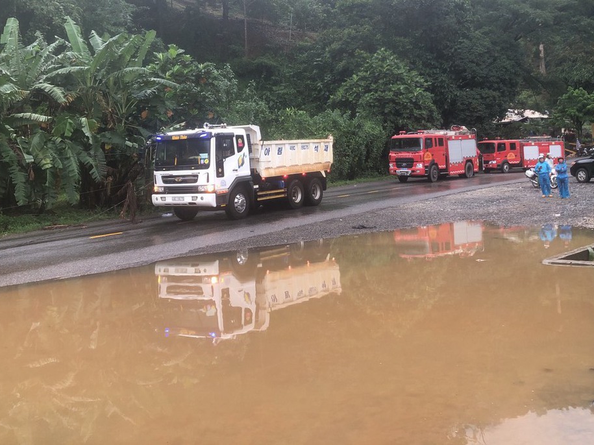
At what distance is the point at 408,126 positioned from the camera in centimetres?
3534

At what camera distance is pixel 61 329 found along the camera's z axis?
24.5ft

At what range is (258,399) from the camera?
5.11m

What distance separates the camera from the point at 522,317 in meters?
7.08

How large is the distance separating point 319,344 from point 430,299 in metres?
2.22

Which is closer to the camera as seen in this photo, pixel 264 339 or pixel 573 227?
pixel 264 339

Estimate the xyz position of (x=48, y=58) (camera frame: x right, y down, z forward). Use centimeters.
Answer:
(-824, -546, 2022)

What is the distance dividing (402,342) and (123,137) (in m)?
14.5

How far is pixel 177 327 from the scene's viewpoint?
730 centimetres

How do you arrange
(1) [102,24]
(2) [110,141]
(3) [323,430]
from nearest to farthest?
(3) [323,430], (2) [110,141], (1) [102,24]

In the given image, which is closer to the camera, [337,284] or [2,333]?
[2,333]

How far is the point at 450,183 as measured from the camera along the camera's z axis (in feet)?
96.2

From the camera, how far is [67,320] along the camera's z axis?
309 inches

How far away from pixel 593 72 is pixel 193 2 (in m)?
36.7

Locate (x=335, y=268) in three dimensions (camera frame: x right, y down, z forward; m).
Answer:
(0.66, 0.78, 10.35)

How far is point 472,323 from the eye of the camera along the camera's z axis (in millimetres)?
6933

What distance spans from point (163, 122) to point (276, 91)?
22.8 m

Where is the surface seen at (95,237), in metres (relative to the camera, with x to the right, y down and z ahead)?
(-4.93, 0.36, 14.90)

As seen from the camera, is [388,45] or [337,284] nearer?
[337,284]

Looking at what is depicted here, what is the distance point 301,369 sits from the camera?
5746mm

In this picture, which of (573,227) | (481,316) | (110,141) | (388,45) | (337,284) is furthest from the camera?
(388,45)

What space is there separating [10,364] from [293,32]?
2320 inches

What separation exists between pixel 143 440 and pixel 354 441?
1.55m
